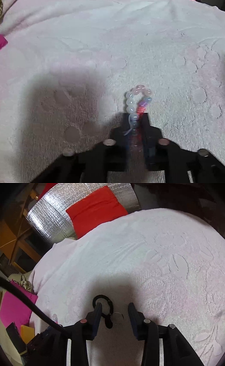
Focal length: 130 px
Straight-line distance, the spot at column 197, row 111 to the white towel seen at column 112, row 38: 0.150 m.
In this image, the depth of the white towel seen at column 112, row 38 is roughly 0.184 m.
The picture puts the spot at column 126, row 128 at a depth of 0.097 m.
Of the spot at column 197, row 111 and the spot at column 143, row 58, nearest the camera position is the spot at column 197, row 111.
Going straight from the spot at column 89, row 98 to the spot at column 115, row 51 covers 0.074 m.
The z-distance from the camera to the spot at column 219, row 116 is 0.108 m.
In camera coordinates, the spot at column 115, row 51 has a depth of 0.167 m.
